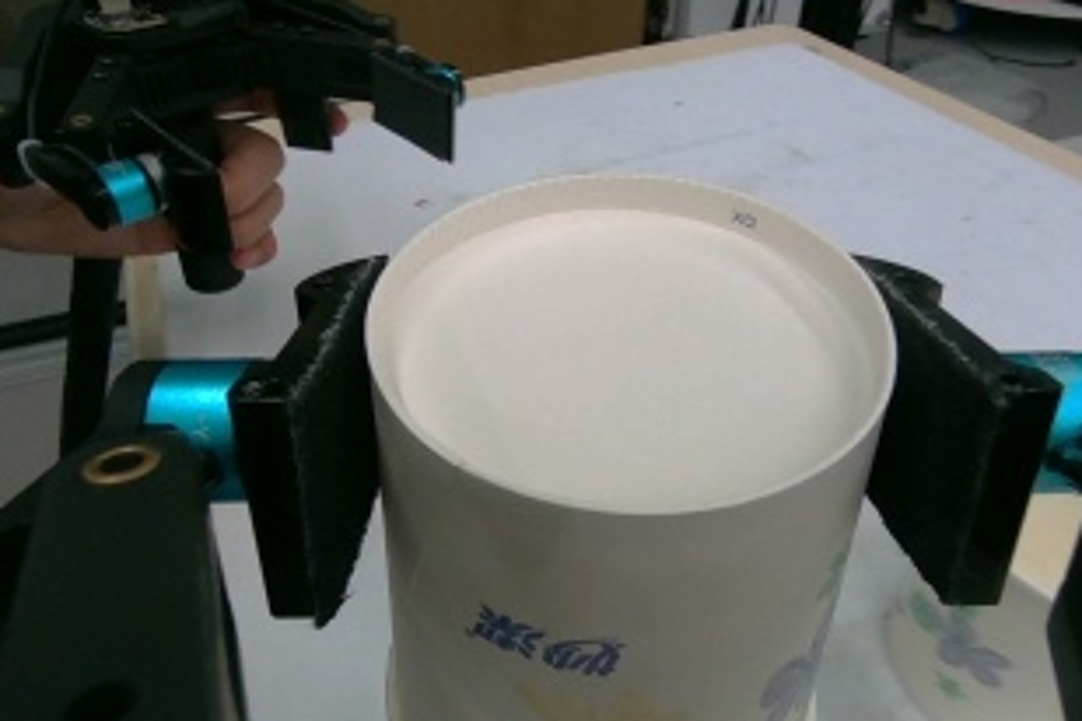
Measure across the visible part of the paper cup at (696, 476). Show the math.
True size ≈ 5.2 cm
Edges: (383, 476), (866, 476)
Size in the image = 866 − 383 = 483 px
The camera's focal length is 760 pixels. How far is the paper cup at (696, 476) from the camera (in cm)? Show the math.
Distance from the camera = focal length × true size ÷ size in the image = 760 × 5.2 ÷ 483 = 8.2 cm
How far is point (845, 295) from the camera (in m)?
0.09
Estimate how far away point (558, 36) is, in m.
1.84
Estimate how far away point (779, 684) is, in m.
0.09
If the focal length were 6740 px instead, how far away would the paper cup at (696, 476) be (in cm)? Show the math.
Distance from the camera = focal length × true size ÷ size in the image = 6740 × 5.2 ÷ 483 = 72.6 cm
